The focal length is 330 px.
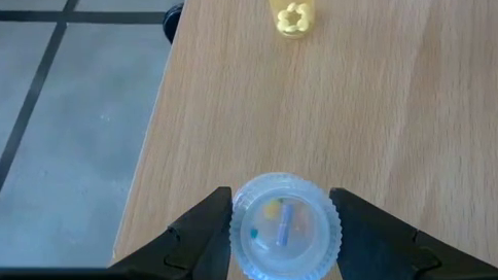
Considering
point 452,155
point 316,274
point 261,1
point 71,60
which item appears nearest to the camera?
point 316,274

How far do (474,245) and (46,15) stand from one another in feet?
6.812

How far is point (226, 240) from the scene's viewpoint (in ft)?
0.290

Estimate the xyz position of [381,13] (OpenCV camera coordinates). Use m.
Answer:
(0.068, -0.065, 0.170)

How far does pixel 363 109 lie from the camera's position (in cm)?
15.4

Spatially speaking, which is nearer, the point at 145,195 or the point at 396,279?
the point at 396,279

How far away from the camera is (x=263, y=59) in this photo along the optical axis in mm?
177

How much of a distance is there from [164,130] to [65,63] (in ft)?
5.517

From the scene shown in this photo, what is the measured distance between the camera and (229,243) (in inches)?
3.62

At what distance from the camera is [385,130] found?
0.488 ft

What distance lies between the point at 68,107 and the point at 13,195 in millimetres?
435

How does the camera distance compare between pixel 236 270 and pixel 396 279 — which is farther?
pixel 236 270

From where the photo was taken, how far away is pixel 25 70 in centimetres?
164.6

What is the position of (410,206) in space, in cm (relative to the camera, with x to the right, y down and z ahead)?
(6.6, 2.7, 13.4)

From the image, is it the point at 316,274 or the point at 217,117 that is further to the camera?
the point at 217,117

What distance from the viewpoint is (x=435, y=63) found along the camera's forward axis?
15.4cm

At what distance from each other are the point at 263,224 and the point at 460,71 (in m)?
0.121

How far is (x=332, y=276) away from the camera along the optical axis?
13.6cm

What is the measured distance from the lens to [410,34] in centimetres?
16.1

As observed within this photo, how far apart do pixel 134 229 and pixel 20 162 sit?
1.619 m

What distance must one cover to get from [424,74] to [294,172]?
0.076m

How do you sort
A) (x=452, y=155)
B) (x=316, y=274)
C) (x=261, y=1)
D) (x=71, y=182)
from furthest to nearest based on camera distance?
(x=71, y=182) → (x=261, y=1) → (x=452, y=155) → (x=316, y=274)

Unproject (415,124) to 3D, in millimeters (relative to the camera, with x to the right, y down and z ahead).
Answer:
(74, -7, 147)
